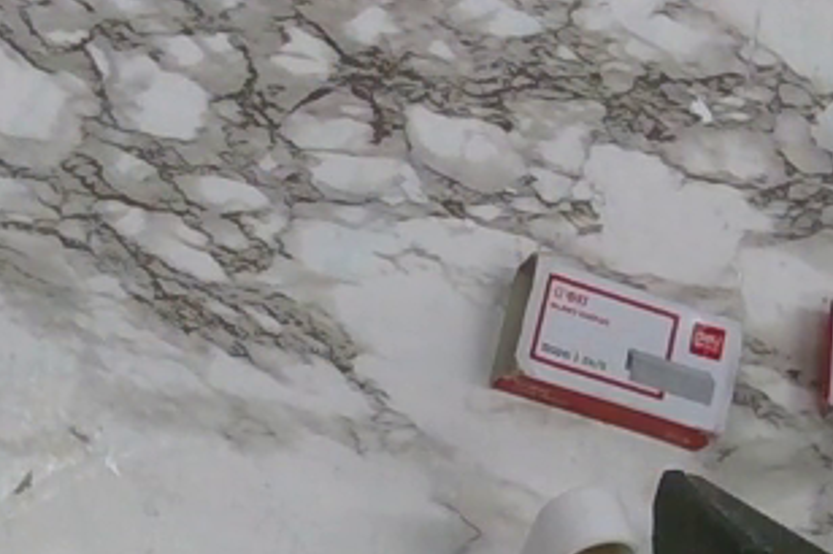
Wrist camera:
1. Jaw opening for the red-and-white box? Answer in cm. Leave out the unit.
3.9
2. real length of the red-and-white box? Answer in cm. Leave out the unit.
7.1
